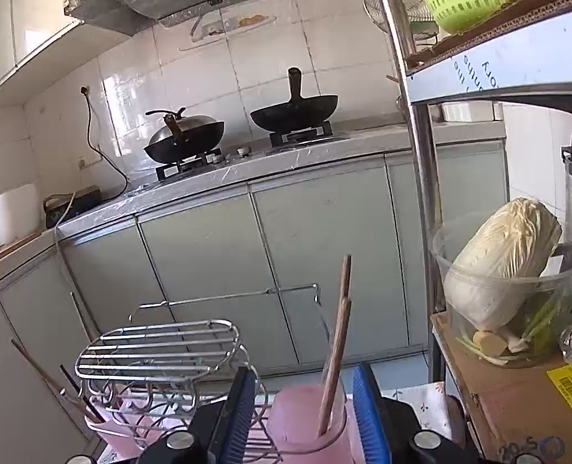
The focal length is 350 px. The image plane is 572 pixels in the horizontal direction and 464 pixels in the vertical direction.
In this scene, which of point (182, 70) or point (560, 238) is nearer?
point (560, 238)

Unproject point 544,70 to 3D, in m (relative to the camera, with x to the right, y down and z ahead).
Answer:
(0.144, -0.101, 0.144)

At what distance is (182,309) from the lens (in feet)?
3.812

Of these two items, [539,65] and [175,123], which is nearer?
[539,65]

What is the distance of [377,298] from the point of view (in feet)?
3.535

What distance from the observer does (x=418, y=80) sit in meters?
0.393

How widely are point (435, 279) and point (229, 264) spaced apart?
27.35 inches

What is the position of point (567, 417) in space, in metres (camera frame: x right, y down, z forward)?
(0.322, 0.197, 0.257)

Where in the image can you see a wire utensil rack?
(166, 359)

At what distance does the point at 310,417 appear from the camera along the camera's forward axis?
0.229 meters

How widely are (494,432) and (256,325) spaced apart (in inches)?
36.65

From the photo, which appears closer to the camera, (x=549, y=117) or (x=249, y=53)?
(x=549, y=117)

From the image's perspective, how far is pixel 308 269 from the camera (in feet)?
3.510

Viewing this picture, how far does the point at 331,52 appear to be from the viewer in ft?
4.492

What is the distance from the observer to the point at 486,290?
0.371 m

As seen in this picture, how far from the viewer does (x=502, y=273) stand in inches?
14.63

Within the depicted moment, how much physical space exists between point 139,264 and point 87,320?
0.369 metres

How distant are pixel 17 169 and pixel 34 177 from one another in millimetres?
141
